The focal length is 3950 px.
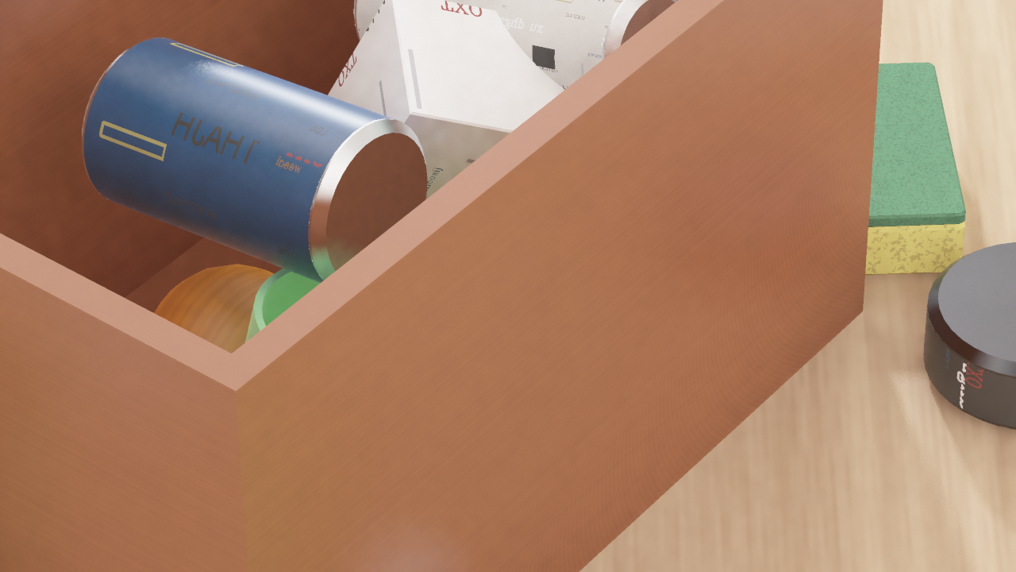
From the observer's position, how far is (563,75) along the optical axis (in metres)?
1.526

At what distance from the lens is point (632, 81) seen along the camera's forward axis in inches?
54.97

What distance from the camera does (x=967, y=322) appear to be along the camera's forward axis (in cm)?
157.5

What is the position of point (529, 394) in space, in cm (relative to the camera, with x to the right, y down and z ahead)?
(0.8, 3.9, 142.6)

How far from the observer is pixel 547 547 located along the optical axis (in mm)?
1486

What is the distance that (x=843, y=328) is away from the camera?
1.626 metres

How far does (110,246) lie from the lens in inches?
63.67

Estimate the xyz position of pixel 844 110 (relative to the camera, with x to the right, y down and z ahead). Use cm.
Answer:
(13.2, -6.8, 154.5)

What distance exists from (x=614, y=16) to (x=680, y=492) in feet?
0.624

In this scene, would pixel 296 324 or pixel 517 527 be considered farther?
pixel 517 527

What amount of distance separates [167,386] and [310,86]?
0.422m

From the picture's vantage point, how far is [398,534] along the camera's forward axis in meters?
1.389

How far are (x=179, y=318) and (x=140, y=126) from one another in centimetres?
9.1

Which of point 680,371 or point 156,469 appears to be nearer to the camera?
point 156,469

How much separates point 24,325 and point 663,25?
260 mm

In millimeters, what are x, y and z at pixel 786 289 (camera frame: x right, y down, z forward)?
(110, 1, 1567)

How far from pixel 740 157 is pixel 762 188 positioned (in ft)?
0.095

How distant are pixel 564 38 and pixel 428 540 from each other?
0.224 meters

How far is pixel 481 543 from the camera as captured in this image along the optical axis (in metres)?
1.442

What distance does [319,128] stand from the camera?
1.438 meters

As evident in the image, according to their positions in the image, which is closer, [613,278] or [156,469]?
[156,469]
